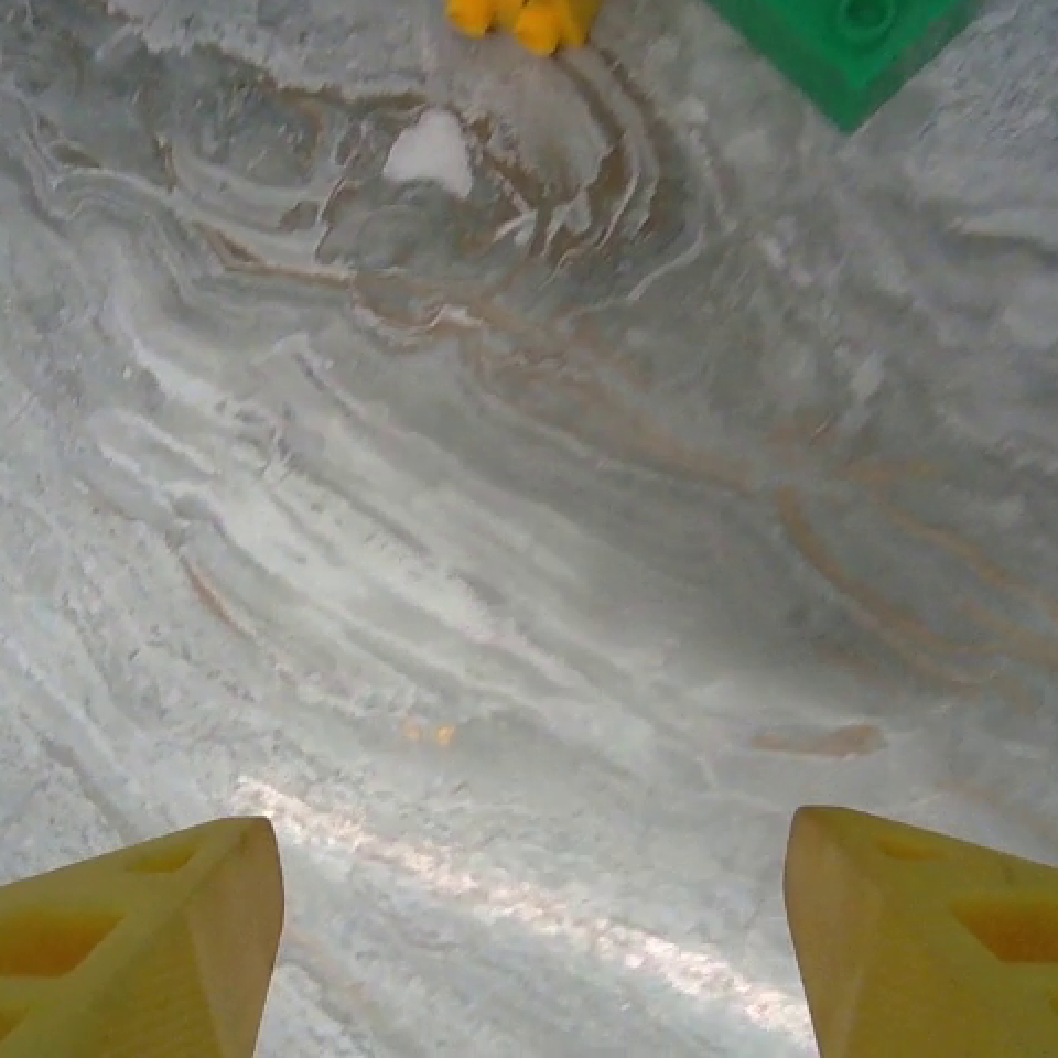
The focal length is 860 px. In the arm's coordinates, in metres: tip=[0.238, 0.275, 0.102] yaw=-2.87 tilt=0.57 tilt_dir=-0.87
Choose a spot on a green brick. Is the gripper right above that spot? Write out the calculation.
Green brick: at (843, 40)
Going straight down, the gripper lands at: (642, 731)
Gap right in the image ~ 0.043 m
Gap up in the image ~ 0.125 m
Image right, in the arm's axes = (cos(yaw), sin(yaw)) = (cos(-2.87), sin(-2.87)) = (-0.963, -0.268)
Image up, in the arm's axes = (-sin(yaw), cos(yaw)) = (0.268, -0.963)
Move = gap right * image right + gap up * image up = 0.043 * (-0.963, -0.268) + 0.125 * (0.268, -0.963) = (-0.008, -0.132) m
Goal = tip + move = (0.238, 0.275) + (-0.008, -0.132) = (0.230, 0.143) m
Distance to move = sqrt((-0.008)**2 + (-0.132)**2) = 0.132 m
Lined up (within 0.02 m)? 0.132 >= 0.02, so no
